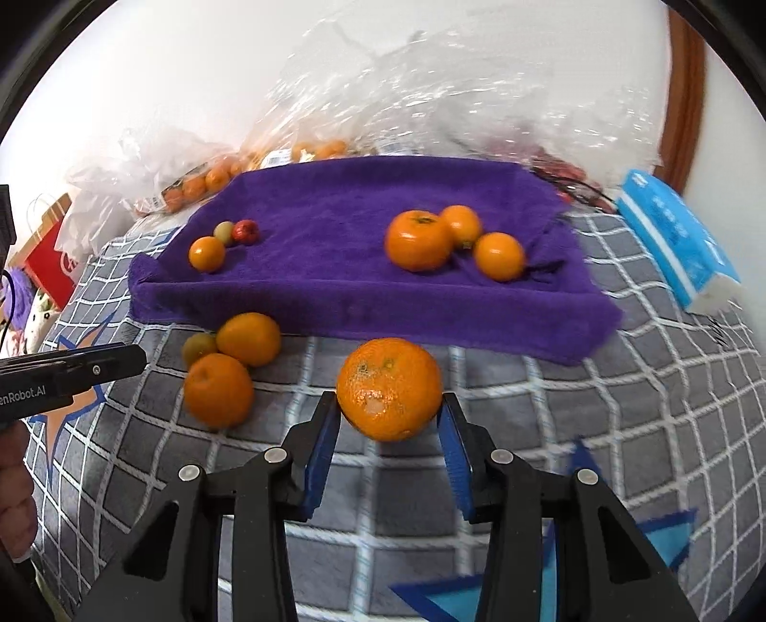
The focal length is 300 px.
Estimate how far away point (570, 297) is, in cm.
13.7
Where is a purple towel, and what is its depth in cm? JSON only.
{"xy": [354, 288], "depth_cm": 15.0}
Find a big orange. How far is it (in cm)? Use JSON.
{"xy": [419, 240], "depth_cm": 17.8}
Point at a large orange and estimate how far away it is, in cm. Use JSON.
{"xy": [389, 381], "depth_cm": 10.2}
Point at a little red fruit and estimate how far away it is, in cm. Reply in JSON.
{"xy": [245, 232], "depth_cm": 23.1}
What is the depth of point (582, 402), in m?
0.129
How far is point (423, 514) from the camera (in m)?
0.110
